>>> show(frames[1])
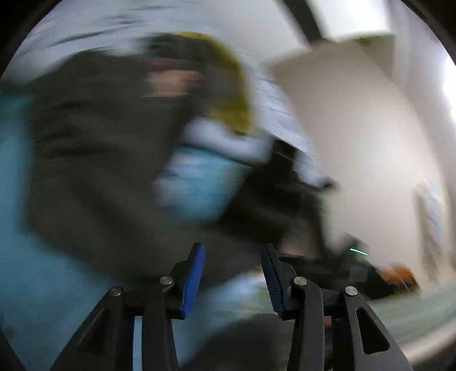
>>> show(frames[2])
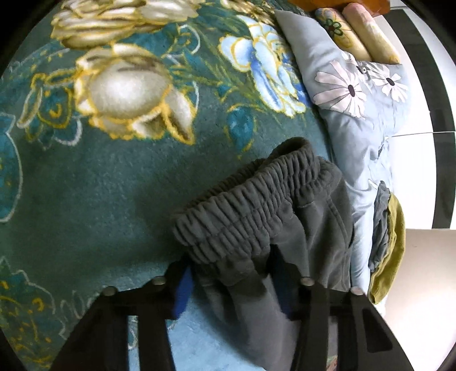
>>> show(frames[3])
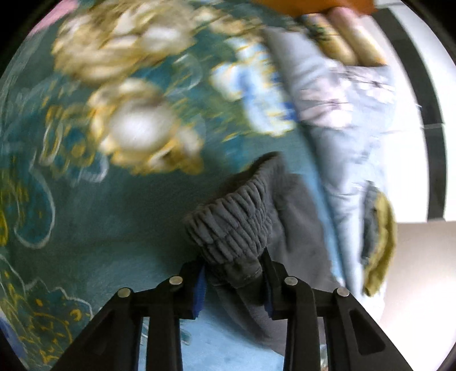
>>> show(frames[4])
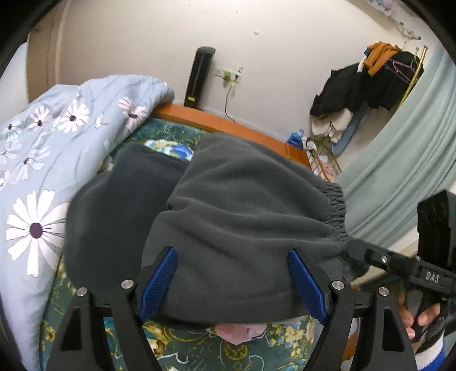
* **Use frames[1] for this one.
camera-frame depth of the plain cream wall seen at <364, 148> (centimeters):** 128.5
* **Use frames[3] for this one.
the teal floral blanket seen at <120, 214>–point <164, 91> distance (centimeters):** 13.8
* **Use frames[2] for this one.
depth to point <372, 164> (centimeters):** 32.8
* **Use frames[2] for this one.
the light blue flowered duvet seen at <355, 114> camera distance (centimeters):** 22.6
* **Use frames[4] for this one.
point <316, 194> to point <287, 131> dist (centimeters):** 165.1
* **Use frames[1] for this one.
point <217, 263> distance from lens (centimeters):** 34.5
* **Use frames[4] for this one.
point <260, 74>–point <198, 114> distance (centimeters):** 102.9
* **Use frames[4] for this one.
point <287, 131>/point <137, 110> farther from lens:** point <287, 131>
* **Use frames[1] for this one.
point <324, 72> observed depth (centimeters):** 148.6
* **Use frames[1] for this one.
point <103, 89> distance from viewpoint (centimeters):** 17.4
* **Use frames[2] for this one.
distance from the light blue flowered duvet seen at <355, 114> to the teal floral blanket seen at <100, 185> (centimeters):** 36.9
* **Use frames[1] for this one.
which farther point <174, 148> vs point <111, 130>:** point <174, 148>
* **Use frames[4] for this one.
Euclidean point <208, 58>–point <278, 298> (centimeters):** 152.1
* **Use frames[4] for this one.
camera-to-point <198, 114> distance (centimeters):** 64.0
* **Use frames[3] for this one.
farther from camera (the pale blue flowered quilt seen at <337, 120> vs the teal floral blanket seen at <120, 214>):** pale blue flowered quilt
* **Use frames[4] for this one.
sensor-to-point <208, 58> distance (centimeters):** 104.2
